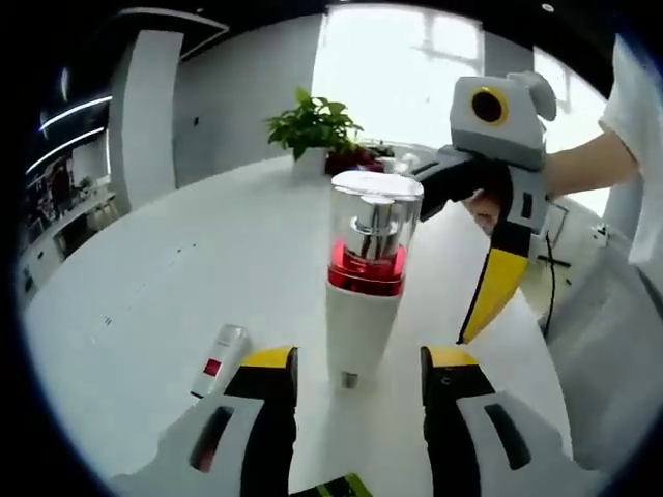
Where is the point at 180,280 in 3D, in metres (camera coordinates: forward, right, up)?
(0.253, -0.258, -0.037)

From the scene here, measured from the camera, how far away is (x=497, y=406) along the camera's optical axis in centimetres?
4.9

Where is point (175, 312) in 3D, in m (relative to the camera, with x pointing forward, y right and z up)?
(0.202, -0.223, -0.072)

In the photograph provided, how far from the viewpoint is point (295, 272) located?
0.985 ft

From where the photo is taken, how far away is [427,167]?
15.4 cm

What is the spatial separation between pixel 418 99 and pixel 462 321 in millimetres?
2180

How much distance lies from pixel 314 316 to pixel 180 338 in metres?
0.163

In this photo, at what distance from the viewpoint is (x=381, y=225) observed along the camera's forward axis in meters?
0.086

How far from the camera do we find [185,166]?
87.01 inches

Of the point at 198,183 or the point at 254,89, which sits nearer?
the point at 198,183

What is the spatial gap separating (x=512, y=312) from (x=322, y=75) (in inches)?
94.99

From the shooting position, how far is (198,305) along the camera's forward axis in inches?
8.68

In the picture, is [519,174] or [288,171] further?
[288,171]

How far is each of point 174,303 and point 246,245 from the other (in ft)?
0.551

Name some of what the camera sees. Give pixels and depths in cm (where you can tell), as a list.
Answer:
- white table (136, 290)
- pump bottle (365, 280): 9.5 cm
- red label (213, 364): 13.6 cm

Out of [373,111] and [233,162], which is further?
[233,162]

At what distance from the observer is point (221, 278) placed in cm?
27.2

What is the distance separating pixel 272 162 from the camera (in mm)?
1248
